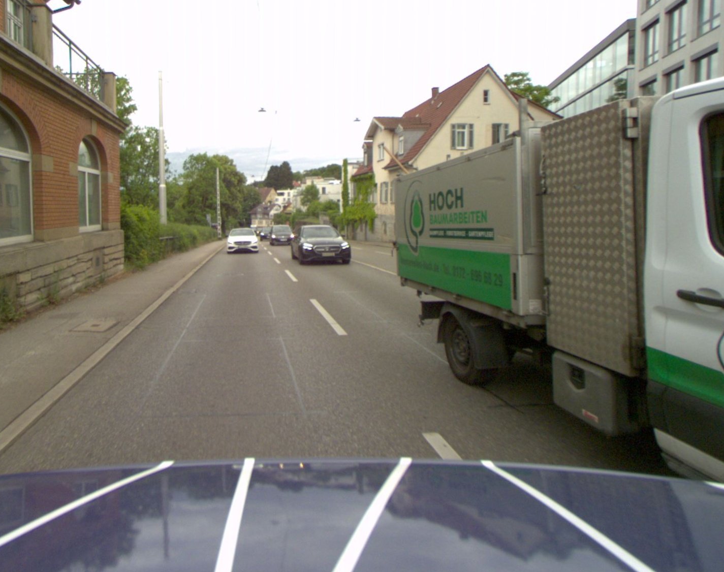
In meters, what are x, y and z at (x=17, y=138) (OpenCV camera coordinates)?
(-5.87, -2.47, 6.56)

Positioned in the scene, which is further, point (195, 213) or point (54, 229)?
point (195, 213)

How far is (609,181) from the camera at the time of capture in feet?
9.35

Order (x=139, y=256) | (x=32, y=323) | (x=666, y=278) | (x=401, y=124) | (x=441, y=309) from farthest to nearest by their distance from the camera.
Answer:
(x=401, y=124) > (x=139, y=256) > (x=32, y=323) > (x=441, y=309) > (x=666, y=278)

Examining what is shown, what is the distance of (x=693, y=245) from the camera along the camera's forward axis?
2471 millimetres

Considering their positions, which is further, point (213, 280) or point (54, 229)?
point (213, 280)

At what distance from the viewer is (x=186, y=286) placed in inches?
473

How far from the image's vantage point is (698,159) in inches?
110

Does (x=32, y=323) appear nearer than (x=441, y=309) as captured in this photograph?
No

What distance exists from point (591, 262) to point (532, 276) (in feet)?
3.32

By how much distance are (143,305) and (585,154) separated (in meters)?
8.37

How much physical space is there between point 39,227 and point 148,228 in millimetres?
8955

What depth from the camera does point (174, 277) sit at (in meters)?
13.5

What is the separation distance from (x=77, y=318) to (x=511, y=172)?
711 centimetres

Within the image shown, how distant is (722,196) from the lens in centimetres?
262

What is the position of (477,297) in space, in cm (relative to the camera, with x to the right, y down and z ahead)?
(89, 8, 430)

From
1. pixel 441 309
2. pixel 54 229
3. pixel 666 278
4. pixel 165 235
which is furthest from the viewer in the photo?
pixel 165 235

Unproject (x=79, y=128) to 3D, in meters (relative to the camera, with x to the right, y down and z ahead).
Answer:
(-6.28, -3.45, 8.84)

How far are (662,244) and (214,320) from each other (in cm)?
669

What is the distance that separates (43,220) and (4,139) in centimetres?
165

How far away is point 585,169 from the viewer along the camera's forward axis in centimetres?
302

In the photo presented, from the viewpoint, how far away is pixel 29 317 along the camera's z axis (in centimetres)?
683

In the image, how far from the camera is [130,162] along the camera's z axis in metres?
52.0
